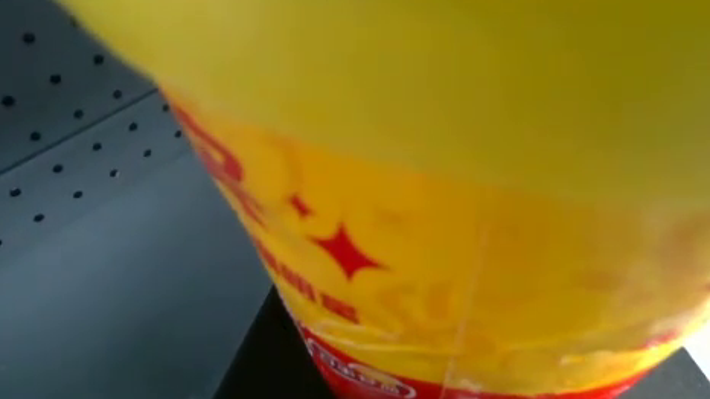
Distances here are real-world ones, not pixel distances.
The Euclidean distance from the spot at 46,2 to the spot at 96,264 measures 144 millimetres.
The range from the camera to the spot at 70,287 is 301 millimetres.
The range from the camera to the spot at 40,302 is 294 millimetres.
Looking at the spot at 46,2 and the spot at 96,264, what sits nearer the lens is the spot at 46,2.
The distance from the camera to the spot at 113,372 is 270 millimetres.
